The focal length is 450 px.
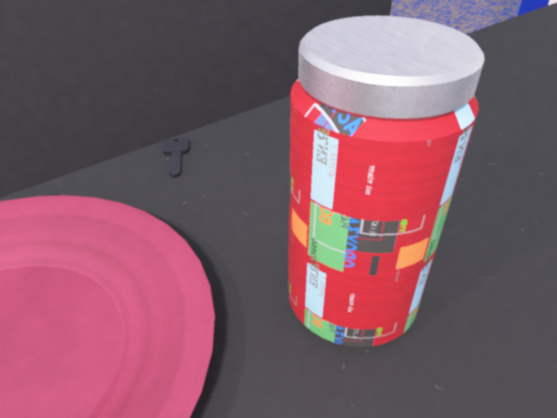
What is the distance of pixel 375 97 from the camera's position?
0.142 metres

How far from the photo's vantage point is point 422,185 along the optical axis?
161 millimetres

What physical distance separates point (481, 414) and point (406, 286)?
6.7 cm

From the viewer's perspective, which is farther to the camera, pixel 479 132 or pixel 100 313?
pixel 479 132

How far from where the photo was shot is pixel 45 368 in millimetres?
214

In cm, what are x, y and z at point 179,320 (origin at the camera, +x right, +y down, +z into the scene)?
(-4.8, 5.5, 22.2)

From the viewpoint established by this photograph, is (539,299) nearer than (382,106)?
No

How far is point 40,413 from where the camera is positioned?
0.649ft

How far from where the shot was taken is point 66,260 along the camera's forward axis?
26.6cm

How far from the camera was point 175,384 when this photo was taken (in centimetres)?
19.5

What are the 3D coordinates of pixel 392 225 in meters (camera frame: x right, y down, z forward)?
(0.043, 0.006, 0.170)

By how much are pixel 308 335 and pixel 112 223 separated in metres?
0.137

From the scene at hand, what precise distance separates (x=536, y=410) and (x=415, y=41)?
16.8 centimetres

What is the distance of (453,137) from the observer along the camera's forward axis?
0.153m

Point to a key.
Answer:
[176,153]

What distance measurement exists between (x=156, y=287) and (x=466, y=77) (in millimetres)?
180

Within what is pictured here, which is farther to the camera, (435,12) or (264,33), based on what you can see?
(435,12)

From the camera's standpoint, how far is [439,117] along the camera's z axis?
5.91 inches
